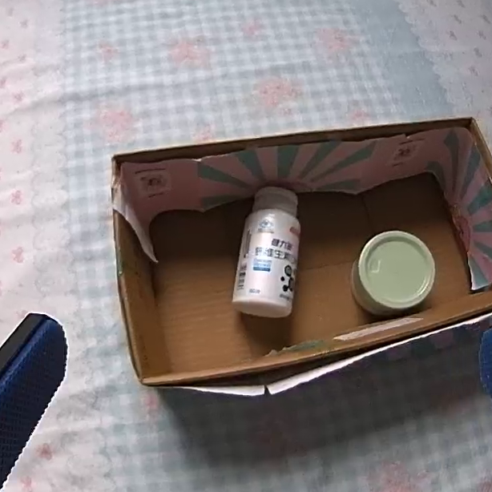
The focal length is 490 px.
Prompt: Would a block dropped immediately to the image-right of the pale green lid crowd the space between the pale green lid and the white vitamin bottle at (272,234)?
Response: no

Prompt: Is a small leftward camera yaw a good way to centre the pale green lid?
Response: no

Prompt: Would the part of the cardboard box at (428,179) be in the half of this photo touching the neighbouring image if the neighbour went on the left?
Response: no

